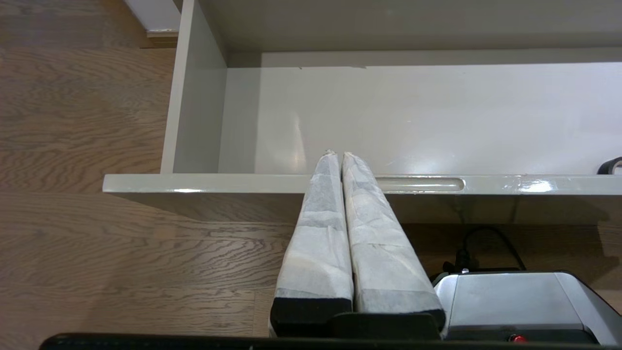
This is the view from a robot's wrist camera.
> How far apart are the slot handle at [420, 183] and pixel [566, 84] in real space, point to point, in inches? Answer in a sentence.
A straight line from the slot handle at [420, 183] to pixel [566, 84] would be 17.4 in long.
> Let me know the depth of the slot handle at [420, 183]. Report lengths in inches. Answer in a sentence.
The image puts the slot handle at [420, 183] at a depth of 11.4 in.
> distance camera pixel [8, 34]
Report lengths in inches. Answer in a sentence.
Pixel [8, 34] lies at roughly 44.1 in from the camera.
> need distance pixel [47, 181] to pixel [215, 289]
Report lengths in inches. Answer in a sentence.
From pixel [47, 181] to pixel [215, 289] it is 25.0 in.
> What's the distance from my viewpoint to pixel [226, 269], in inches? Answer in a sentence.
The distance from the camera to pixel [226, 269] is 33.8 in.
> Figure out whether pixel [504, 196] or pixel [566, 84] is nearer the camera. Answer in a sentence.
Of pixel [504, 196] and pixel [566, 84], the one nearer the lens is pixel [504, 196].
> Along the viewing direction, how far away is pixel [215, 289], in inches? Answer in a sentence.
The camera sees pixel [215, 289] at a depth of 33.3 in.
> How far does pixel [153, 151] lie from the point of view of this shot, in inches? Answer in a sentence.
Along the camera's viewing axis, pixel [153, 151] is 37.9 in out.
